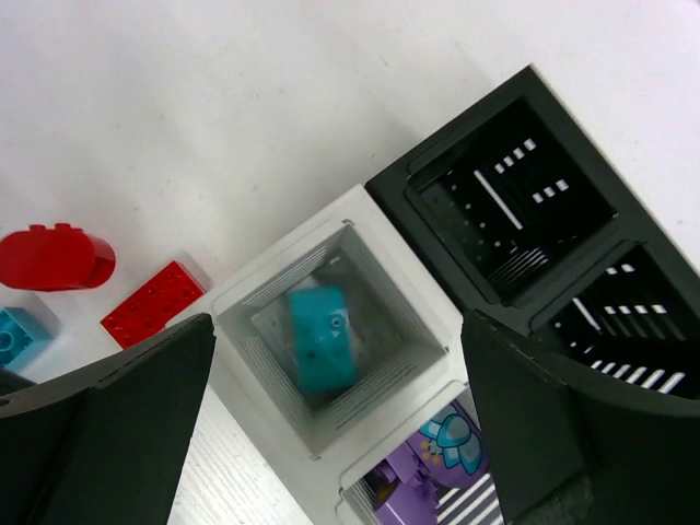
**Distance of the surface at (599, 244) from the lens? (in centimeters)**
20.8 cm

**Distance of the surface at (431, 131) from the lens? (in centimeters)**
34.6 cm

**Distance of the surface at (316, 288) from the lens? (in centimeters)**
29.8 cm

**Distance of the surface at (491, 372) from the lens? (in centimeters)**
11.7 cm

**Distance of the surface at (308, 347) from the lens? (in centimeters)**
26.1 cm

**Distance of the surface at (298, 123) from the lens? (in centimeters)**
33.6 cm

